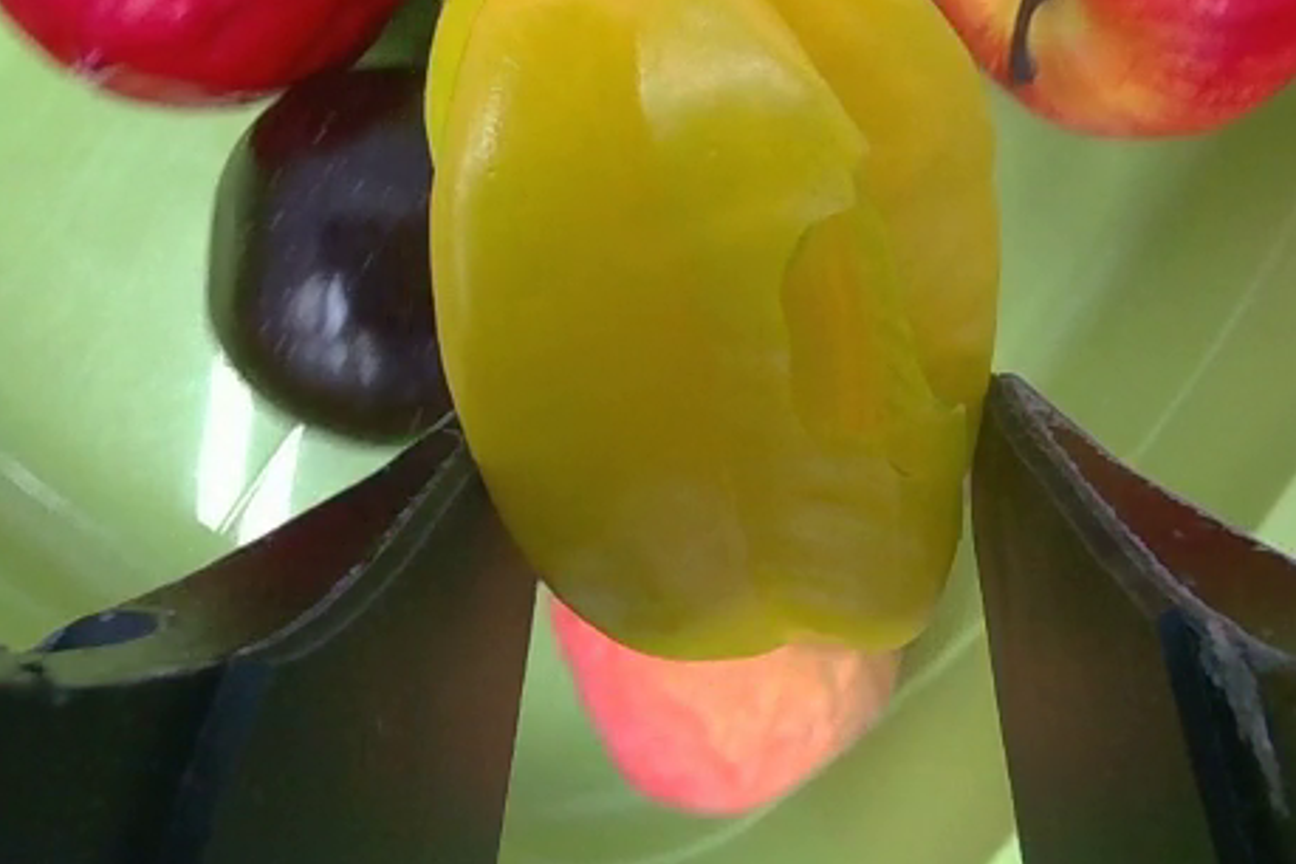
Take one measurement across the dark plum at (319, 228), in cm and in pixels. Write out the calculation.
Actual size ≈ 5.8 cm
Endpoints: (308, 77), (336, 434)
Size in pixels = √((336 - 308)² + (434 - 77)²) = 358 px
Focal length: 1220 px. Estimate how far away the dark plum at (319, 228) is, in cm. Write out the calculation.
Depth = focal length · actual size / size in pixels = 1220 · 5.8 / 358 = 19.8 cm
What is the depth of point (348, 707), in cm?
7.5
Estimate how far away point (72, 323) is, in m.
0.24
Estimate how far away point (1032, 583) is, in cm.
11.0
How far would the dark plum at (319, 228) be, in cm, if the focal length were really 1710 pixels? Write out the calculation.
Depth = focal length · actual size / size in pixels = 1710 · 5.8 / 358 = 27.7 cm
